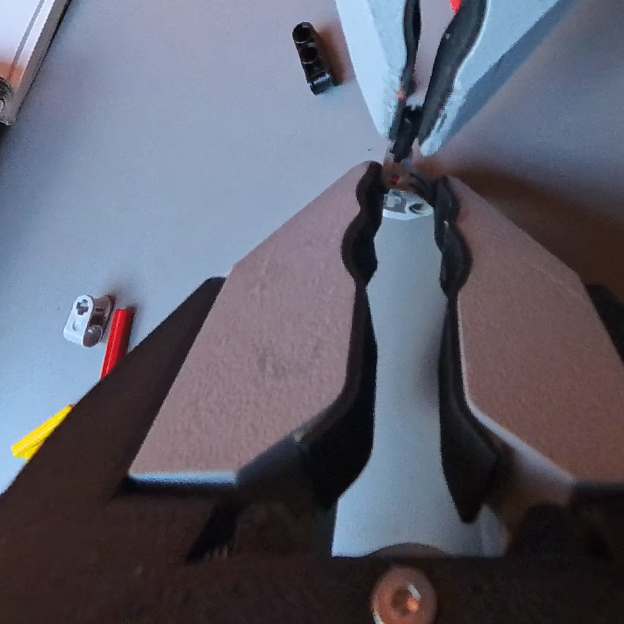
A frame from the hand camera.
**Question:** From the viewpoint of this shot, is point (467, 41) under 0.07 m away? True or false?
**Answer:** false

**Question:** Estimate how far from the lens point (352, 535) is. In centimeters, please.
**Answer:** 15.1

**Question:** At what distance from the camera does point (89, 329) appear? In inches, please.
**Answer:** 7.3

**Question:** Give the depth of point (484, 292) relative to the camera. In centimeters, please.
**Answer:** 8.8

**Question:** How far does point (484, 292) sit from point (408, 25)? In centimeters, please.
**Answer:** 5.2

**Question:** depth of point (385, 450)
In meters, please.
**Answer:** 0.150

